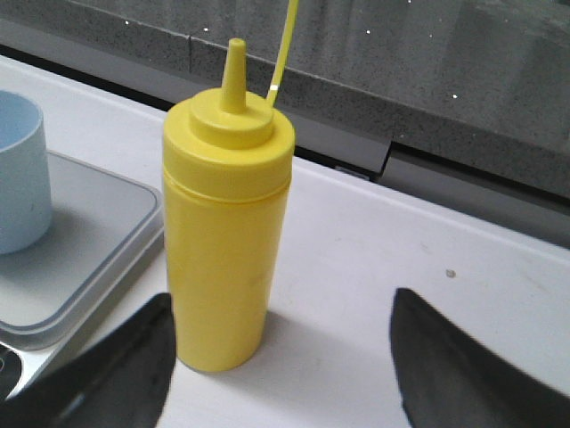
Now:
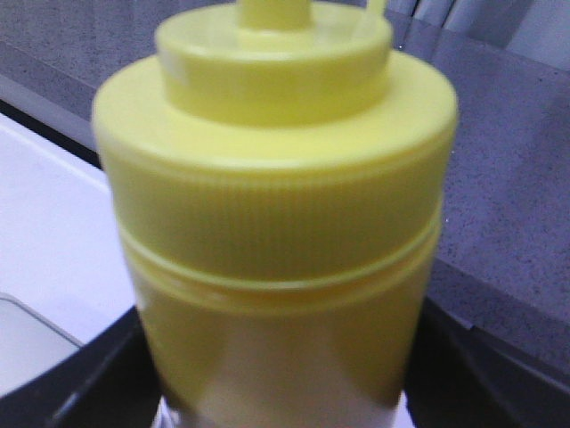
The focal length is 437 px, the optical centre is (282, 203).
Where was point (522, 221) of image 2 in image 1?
[419, 69]
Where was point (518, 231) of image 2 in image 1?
[416, 74]
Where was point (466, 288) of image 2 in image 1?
[378, 108]
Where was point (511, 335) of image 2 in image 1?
[413, 138]
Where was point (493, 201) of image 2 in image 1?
[399, 60]
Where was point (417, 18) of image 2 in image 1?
out of view
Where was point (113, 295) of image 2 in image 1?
[115, 158]
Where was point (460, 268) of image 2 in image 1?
[372, 93]
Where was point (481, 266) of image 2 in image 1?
[387, 92]
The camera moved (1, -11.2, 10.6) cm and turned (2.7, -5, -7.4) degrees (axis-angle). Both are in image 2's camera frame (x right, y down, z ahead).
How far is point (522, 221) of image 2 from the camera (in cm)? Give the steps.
Same point in image 1: (419, 69)
Lens distortion: small
Corrected for the turn = (419, 69) rotated by (-2.7, 5, 7.4) degrees = (475, 109)
Disparity in y = 109 - 221 = -112 px
Pixels from centre = 109 - 203 = -94 px
Depth = (focal length * move down - pixels from centre * move ahead) / disparity = (437 * (-11.2) - (-94) * 10.6) / (-112) = (-4894.4 - (-996.4)) / (-112) = -3898 / (-112) = 34.8 cm
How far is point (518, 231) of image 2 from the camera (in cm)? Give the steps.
Same point in image 1: (416, 74)
Lens distortion: small
Corrected for the turn = (416, 74) rotated by (-2.7, 5, 7.4) degrees = (472, 113)
Disparity in y = 113 - 231 = -118 px
Pixels from centre = 113 - 203 = -90 px
Depth = (focal length * move down - pixels from centre * move ahead) / disparity = (437 * (-11.2) - (-90) * 10.6) / (-118) = (-4894.4 - (-954)) / (-118) = -3940.4 / (-118) = 33.4 cm
